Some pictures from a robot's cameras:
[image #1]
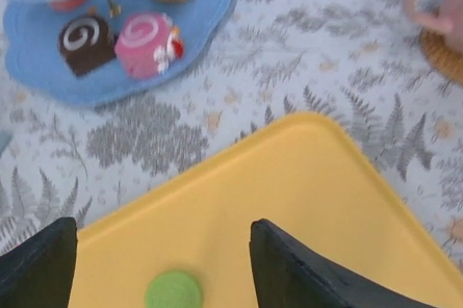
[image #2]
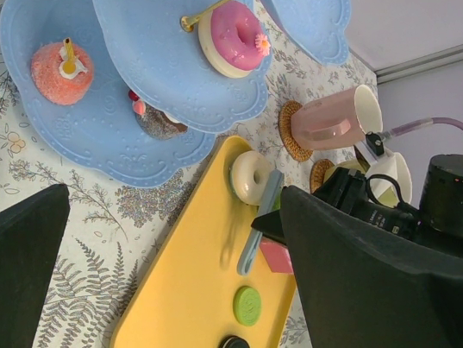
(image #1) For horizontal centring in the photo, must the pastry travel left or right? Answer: right
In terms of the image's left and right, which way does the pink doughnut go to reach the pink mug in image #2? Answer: right
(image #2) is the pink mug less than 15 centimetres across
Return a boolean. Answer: true
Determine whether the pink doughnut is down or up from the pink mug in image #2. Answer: up
